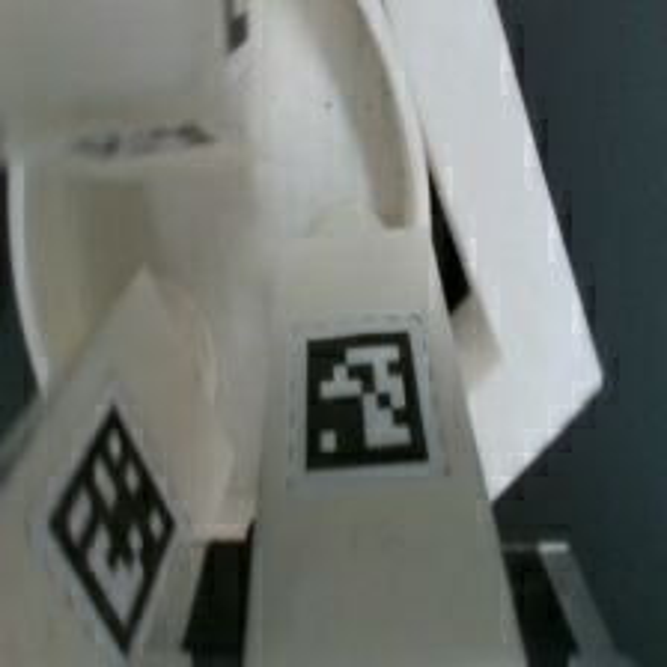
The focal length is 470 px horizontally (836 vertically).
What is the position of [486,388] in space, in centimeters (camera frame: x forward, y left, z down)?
(12.5, -4.0, 0.9)

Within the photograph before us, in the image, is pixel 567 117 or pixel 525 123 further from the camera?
pixel 567 117

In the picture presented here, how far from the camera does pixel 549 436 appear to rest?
12.9cm

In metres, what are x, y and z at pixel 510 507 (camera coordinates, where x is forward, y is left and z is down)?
(0.166, -0.061, 0.036)

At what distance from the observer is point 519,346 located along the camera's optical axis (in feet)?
0.403

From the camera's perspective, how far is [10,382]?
5.98 inches

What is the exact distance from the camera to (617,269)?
0.149 m

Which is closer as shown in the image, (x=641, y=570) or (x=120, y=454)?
(x=120, y=454)

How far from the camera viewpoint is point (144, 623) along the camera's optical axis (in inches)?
3.80

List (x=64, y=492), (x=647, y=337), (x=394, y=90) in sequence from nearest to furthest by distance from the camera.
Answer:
(x=64, y=492), (x=394, y=90), (x=647, y=337)

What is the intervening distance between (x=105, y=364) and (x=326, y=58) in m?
0.072

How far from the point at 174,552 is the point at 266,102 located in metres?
0.071

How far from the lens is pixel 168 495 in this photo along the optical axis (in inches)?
4.32

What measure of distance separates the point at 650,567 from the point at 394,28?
14.9 centimetres

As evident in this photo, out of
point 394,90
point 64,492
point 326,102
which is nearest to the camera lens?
point 64,492

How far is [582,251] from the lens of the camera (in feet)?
0.483

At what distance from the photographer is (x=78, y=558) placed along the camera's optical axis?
90mm

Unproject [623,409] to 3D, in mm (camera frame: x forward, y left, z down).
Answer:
(159, -96, 15)

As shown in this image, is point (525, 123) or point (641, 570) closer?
point (525, 123)

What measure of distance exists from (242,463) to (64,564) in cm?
7.0

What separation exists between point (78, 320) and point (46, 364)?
0.013m

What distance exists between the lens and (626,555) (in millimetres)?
171
